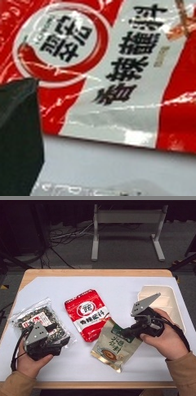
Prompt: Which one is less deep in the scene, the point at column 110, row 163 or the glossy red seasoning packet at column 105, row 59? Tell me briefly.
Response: The point at column 110, row 163 is closer.

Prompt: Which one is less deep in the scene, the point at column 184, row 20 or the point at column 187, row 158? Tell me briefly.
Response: The point at column 187, row 158 is closer.

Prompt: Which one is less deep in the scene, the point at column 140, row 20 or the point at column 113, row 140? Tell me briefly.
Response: The point at column 113, row 140 is closer.

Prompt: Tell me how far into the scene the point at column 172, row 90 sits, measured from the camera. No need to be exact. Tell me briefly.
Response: 224 millimetres or so.

